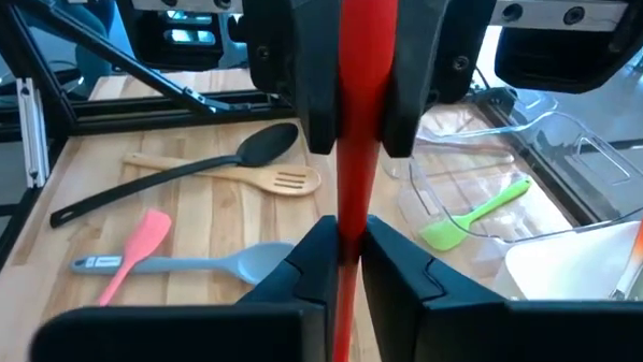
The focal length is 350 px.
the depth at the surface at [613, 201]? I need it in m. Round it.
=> 0.47 m
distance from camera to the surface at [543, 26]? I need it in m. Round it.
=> 0.12 m
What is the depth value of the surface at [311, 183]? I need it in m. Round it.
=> 0.50 m
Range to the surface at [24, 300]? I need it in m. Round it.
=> 0.37 m
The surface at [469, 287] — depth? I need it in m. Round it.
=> 0.06 m
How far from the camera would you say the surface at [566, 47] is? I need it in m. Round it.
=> 0.13 m
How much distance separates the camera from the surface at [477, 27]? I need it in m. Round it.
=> 0.11 m
